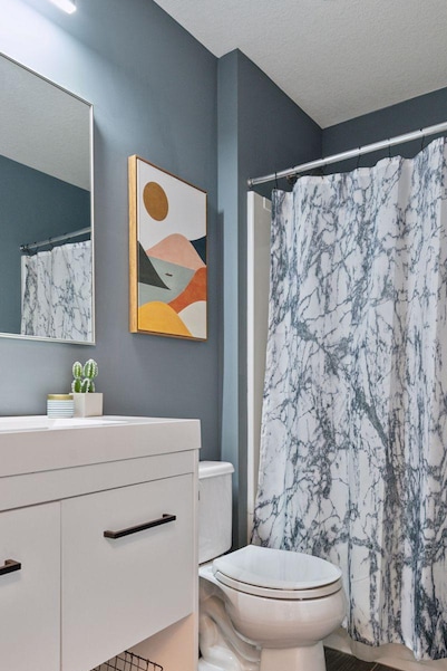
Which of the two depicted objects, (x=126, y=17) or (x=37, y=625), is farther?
(x=126, y=17)

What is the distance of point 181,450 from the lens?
4.66 ft

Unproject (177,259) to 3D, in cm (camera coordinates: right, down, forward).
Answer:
(-18, -29, 215)

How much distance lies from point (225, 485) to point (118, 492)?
2.76 ft

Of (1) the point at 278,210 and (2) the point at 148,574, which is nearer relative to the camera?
(2) the point at 148,574

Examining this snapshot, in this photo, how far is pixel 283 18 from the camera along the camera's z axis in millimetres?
2266

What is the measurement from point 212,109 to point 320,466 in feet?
5.24

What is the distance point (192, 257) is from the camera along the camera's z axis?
7.30 ft

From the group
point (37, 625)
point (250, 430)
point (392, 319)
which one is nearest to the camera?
point (37, 625)

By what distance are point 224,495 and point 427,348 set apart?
914 mm

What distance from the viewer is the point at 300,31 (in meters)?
2.34

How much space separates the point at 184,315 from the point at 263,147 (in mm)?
957

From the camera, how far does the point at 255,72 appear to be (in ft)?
8.43

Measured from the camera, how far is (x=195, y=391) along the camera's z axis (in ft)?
7.36

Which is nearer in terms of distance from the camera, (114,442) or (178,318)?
(114,442)

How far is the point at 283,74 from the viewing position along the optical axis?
263cm

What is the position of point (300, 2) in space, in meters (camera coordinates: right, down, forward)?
(0.29, -1.24, 2.18)

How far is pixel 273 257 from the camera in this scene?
95.7 inches

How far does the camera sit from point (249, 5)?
2.20 m

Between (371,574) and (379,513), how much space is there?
0.23 m

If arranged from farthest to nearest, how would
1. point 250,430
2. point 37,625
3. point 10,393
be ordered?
point 250,430, point 10,393, point 37,625

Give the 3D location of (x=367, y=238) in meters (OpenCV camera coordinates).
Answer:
(0.57, -0.37, 2.17)

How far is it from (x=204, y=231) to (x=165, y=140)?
0.37 meters
